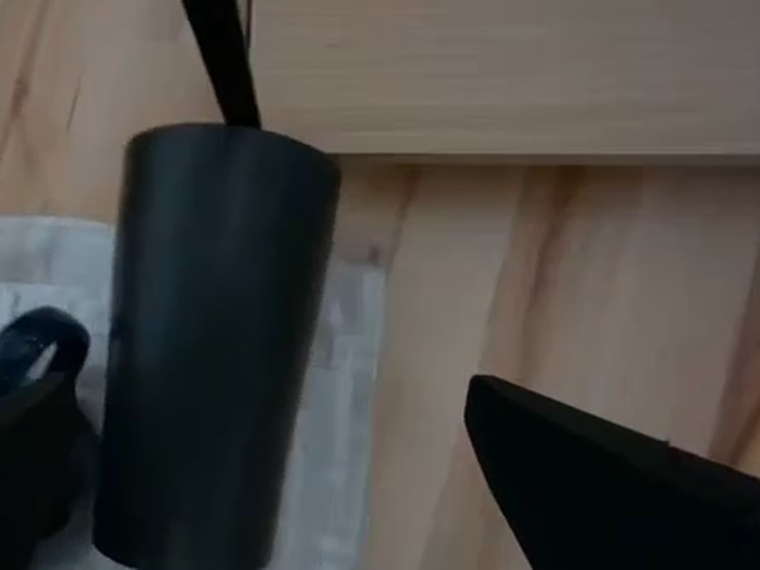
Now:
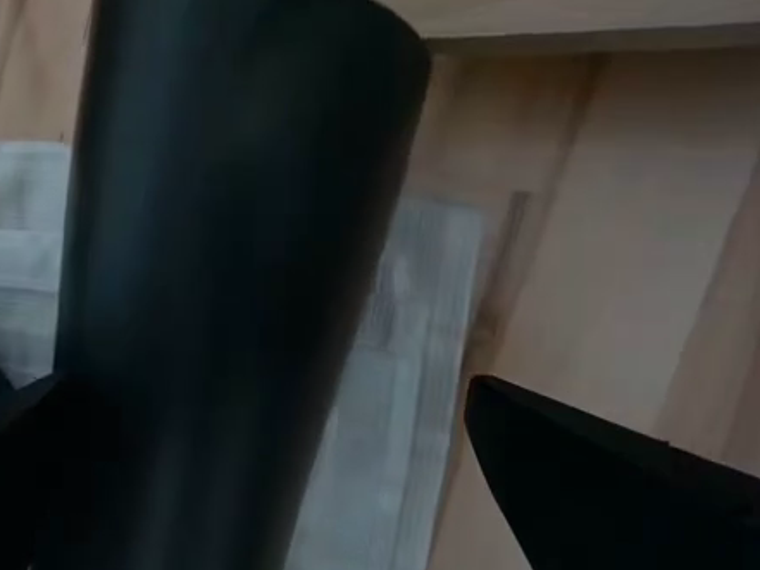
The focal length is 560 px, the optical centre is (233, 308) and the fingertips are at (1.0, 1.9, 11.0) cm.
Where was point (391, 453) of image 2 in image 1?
[337, 442]
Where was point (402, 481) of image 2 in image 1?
[346, 463]
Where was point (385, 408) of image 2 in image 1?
[331, 410]
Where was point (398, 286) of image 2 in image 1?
[335, 322]
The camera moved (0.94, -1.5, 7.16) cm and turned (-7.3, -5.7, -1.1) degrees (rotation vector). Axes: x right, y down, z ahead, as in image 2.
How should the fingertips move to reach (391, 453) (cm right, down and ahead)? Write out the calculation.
Same point in image 1: (337, 442)
Lens distortion: small
Corrected for the turn = (337, 442) rotated by (7.3, 5.7, 1.1) degrees = (391, 373)
Disparity in y = 373 − 453 = -80 px
Pixels from centre = 373 − 308 = 65 px
Depth = (focal length × move down − pixels from centre × move ahead) ÷ disparity = (560 × (-1.5) − 65 × 7.16) ÷ (-80) = (-840 − 465.4) ÷ (-80) = -1305.4 ÷ (-80) = 16.3 cm
Right of the camera = (x − centre x) × depth ÷ focal length = (391 − 233) × 16.3 ÷ 560 = 4.6 cm
Down from the camera = (y − centre y) × depth ÷ focal length = (453 − 308) × 16.3 ÷ 560 = 4.2 cm
Offset = (right, down, depth) − fingertips = (4.6, 4.2, 16.3) − (1.0, 1.9, 11.0) = (3.6, 2.3, 5.3) cm
Would closing now pinch that exact spot? no
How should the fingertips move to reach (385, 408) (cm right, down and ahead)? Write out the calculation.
Same point in image 1: (331, 410)
Lens distortion: small
Corrected for the turn = (331, 410) rotated by (7.3, 5.7, 1.1) degrees = (386, 341)
Disparity in y = 341 − 408 = -67 px
Pixels from centre = 341 − 308 = 33 px
Depth = (focal length × move down − pixels from centre × move ahead) ÷ disparity = (560 × (-1.5) − 33 × 7.16) ÷ (-67) = (-840 − 236.28) ÷ (-67) = -1076.28 ÷ (-67) = 16.1 cm
Right of the camera = (x − centre x) × depth ÷ focal length = (385 − 233) × 16.1 ÷ 560 = 4.4 cm
Down from the camera = (y − centre y) × depth ÷ focal length = (408 − 308) × 16.1 ÷ 560 = 2.9 cm
Offset = (right, down, depth) − fingertips = (4.4, 2.9, 16.1) − (1.0, 1.9, 11.0) = (3.4, 1.0, 5.1) cm
Would closing now pinch that exact spot? no
